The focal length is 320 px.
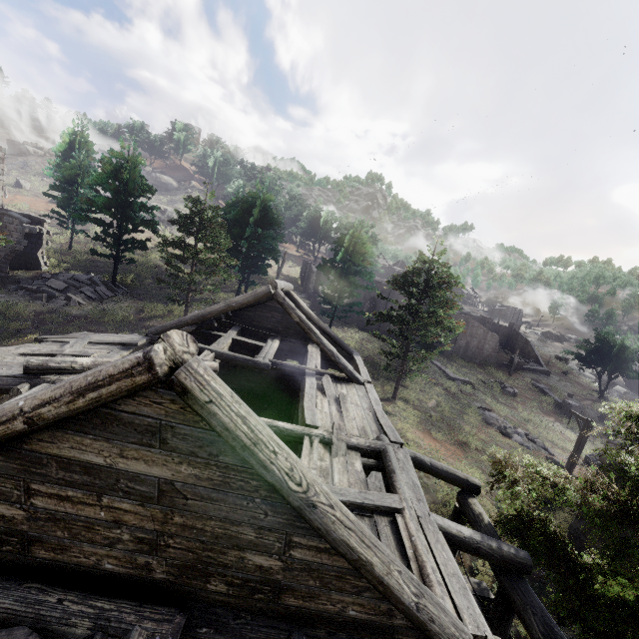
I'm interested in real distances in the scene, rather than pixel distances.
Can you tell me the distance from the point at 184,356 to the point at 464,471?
673 inches

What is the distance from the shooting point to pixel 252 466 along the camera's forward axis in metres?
3.52

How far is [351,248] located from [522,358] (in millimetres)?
34605

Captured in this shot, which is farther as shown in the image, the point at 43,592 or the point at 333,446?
the point at 333,446

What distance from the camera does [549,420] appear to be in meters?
33.1

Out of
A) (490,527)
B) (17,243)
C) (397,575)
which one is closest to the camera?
(397,575)

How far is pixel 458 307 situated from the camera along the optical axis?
2098cm

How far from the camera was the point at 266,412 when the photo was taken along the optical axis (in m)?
17.3

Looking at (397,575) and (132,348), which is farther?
(132,348)

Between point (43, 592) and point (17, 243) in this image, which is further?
point (17, 243)

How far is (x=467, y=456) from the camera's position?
18.9 meters

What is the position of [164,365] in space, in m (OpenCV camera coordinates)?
(-1.64, 0.49, 3.37)

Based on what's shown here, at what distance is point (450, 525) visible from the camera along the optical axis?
6531mm

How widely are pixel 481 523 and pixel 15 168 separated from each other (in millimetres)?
96056

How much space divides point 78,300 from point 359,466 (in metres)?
23.4

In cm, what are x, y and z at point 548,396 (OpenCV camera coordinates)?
(2665, 900, 3716)

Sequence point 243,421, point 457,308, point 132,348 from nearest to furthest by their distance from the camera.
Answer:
point 243,421 < point 132,348 < point 457,308

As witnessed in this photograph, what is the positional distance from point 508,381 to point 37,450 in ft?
151

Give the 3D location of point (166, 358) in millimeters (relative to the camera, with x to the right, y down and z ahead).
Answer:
(-1649, 424, 3438)

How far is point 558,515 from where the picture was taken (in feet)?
53.6

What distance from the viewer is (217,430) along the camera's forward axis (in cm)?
342

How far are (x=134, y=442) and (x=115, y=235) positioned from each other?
26.7 metres

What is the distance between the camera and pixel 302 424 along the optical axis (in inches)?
375
